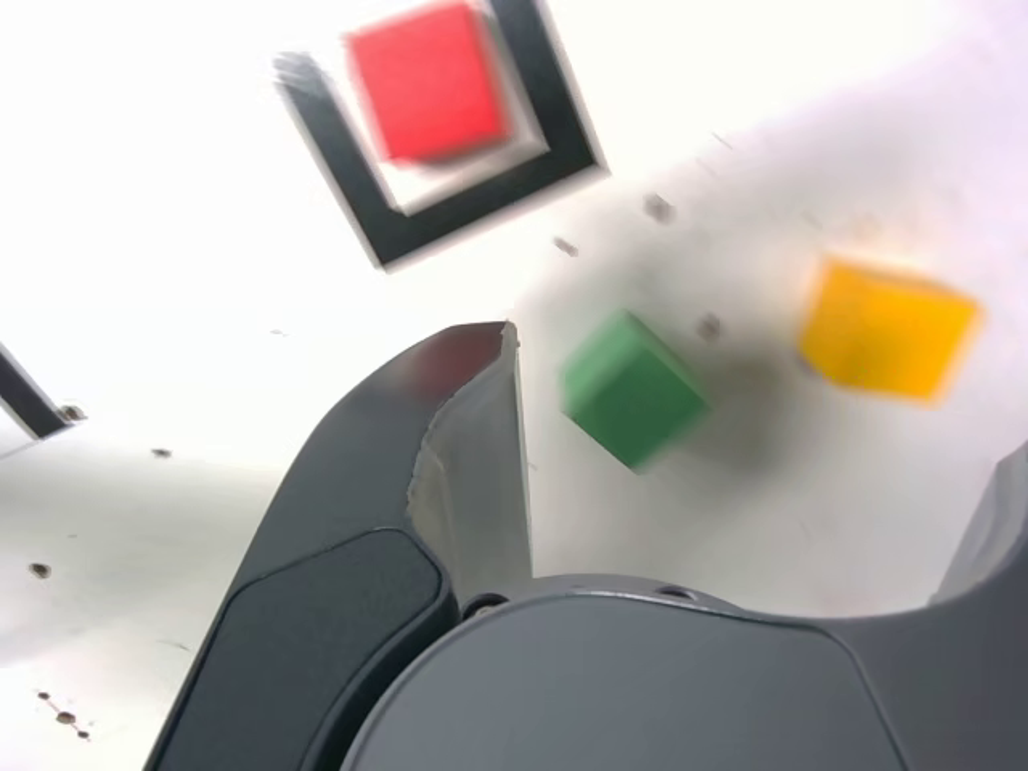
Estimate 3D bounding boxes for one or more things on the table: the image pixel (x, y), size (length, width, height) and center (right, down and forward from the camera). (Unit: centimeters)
- yellow cube: [876, 330]; [4.0, 4.0, 4.0]; [14.0, -2.4, 24.1] cm
- green cube: [624, 386]; [4.2, 4.1, 4.1]; [4.6, -0.2, 25.3] cm

